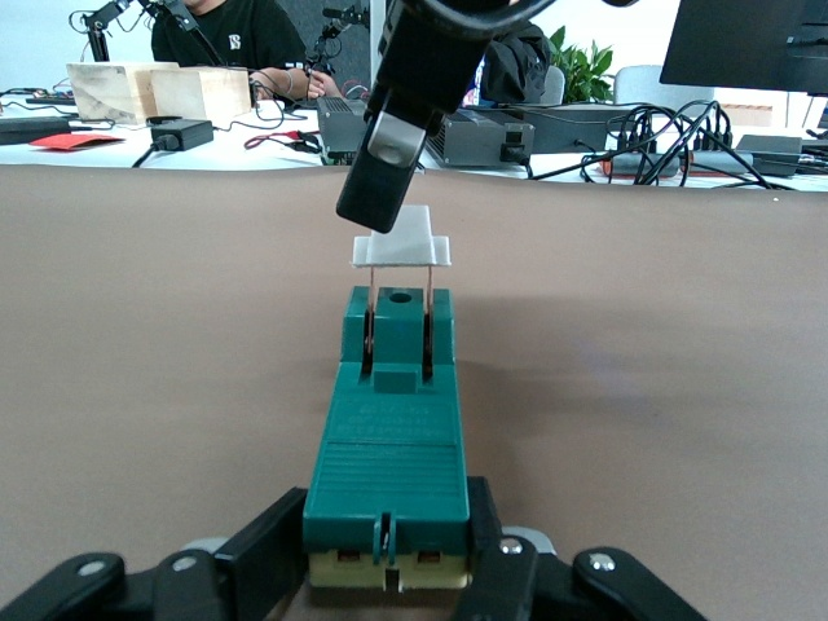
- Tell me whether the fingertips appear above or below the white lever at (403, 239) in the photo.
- In the photo, the fingertips are below the white lever at (403, 239).
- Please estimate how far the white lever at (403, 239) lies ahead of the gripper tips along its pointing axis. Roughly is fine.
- The white lever at (403, 239): 5 cm.
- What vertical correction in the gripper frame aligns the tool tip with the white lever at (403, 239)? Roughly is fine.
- It's 9 cm up in the gripper's frame.
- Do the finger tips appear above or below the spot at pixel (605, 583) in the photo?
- In the photo, the finger tips are above the spot at pixel (605, 583).
